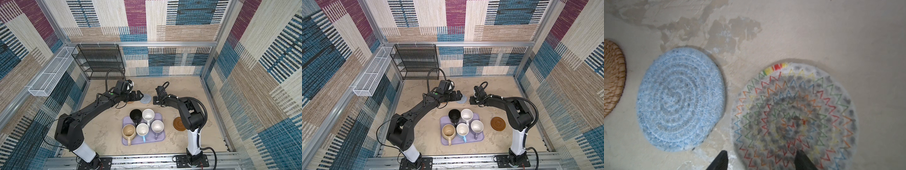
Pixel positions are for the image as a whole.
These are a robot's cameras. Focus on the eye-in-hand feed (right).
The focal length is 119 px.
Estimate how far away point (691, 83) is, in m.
0.125
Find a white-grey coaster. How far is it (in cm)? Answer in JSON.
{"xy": [795, 115], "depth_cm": 10.1}
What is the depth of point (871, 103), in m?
0.096
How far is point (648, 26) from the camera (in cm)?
15.4
